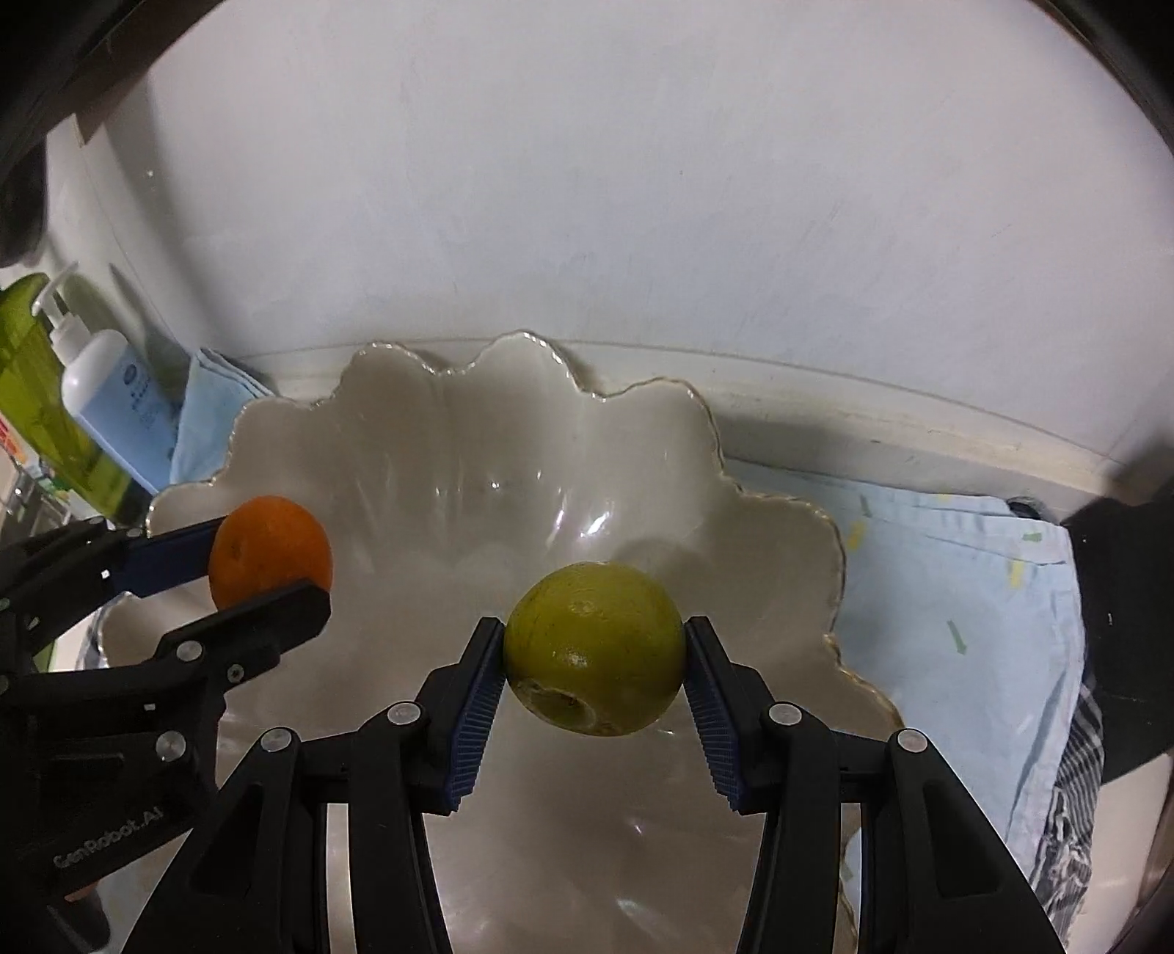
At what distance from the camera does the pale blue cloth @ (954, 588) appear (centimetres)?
The pale blue cloth @ (954, 588) sits about 15.5 cm away.
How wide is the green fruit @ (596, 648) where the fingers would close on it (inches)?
Around 1.7 in, I'd say.
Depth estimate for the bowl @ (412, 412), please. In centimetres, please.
Around 17.0 cm.
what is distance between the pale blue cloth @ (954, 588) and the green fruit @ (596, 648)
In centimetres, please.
It's about 17.4 cm.
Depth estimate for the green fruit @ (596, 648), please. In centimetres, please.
Maybe 9.7 cm.
